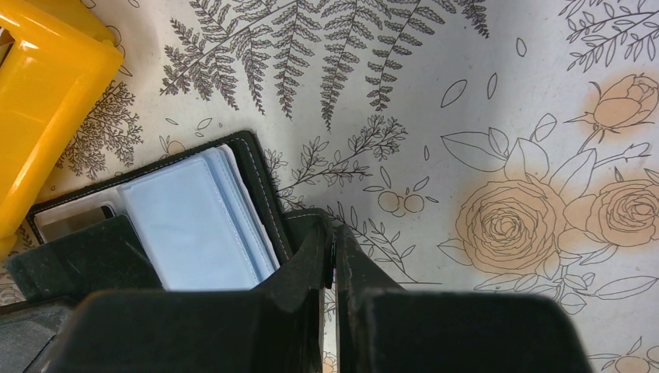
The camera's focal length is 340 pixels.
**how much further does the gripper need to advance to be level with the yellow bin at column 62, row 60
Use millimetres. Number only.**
32

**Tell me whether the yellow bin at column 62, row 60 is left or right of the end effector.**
left

